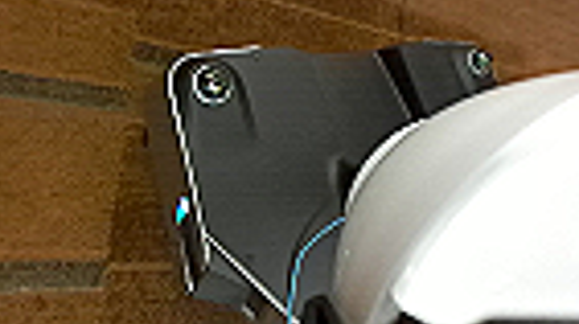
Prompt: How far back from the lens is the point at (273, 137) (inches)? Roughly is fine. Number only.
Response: 21

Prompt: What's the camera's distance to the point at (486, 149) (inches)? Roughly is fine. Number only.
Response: 6

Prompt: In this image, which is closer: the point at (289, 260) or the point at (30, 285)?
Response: point at (289, 260)

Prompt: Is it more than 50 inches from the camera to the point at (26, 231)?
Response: no

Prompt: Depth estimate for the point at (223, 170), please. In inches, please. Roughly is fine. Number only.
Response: 19

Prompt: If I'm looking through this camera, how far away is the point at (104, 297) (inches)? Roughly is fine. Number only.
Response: 25

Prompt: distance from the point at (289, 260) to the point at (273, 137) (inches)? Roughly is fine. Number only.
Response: 7

